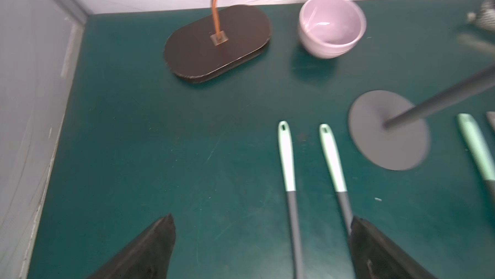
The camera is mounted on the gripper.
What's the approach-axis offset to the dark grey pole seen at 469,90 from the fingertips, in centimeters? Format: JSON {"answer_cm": 13.1}
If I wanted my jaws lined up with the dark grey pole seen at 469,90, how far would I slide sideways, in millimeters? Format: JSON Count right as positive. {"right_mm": 224}
